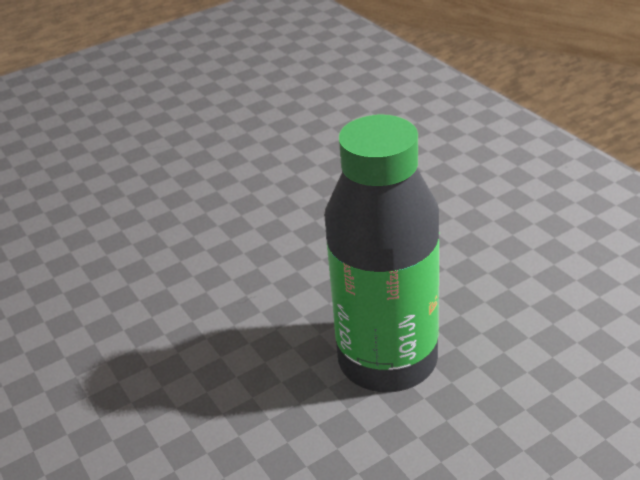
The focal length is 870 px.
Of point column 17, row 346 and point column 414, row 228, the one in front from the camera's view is point column 414, row 228.
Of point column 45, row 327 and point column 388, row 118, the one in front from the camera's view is point column 388, row 118.
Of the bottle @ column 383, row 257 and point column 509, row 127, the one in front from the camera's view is the bottle @ column 383, row 257.
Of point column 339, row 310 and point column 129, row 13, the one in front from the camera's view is point column 339, row 310.
